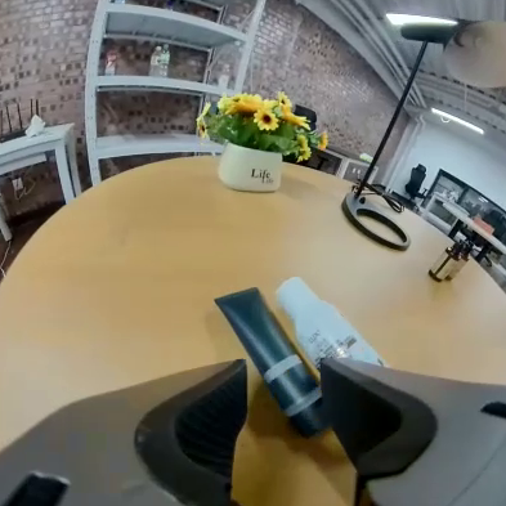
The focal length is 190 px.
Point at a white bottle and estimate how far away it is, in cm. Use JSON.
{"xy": [322, 322], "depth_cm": 12.5}
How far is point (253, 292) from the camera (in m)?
0.157
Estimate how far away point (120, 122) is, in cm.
115.6
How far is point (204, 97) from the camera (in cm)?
143.5
